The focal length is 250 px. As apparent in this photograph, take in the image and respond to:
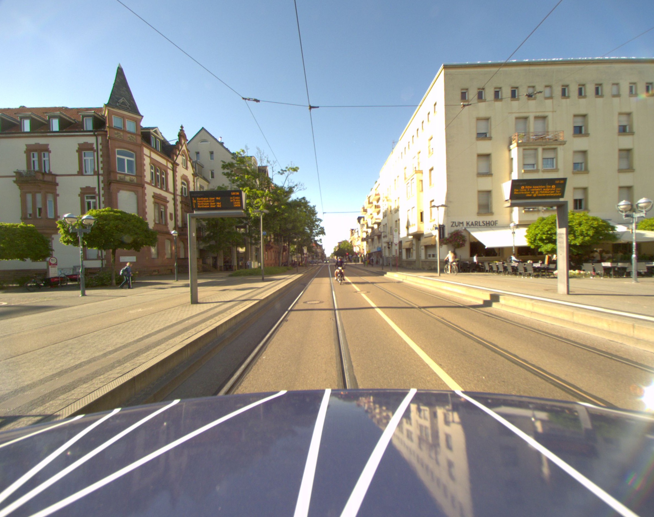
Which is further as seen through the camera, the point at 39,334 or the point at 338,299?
the point at 338,299

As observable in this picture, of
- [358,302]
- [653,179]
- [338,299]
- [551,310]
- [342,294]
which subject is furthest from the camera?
[653,179]

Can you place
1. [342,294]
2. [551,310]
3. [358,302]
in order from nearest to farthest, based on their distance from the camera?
[551,310] < [358,302] < [342,294]

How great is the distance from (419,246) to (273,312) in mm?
26334

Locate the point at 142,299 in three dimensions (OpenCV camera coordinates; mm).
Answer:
(-8204, 1837, 11277)

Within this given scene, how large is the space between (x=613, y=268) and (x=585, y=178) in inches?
528

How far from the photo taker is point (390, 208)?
138 ft

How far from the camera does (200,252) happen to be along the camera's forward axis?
39143 millimetres

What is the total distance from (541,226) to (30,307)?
26795 millimetres

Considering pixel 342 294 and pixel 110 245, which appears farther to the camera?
pixel 110 245

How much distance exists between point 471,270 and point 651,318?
61.1ft

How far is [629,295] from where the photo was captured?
8457 mm

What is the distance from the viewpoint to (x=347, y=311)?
26.5 feet

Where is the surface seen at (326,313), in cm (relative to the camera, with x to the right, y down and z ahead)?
(-1, 169, 769)

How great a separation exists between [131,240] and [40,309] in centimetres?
758

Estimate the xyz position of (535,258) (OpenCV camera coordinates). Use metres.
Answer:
(18.71, 0.00, 22.50)

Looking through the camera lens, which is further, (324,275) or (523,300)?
(324,275)

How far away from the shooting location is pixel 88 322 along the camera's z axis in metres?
6.81

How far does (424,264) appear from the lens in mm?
28388

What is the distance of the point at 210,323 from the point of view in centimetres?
566

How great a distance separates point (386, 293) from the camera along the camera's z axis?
39.2 feet

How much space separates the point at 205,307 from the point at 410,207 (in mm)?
27401

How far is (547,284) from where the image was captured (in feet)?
39.1
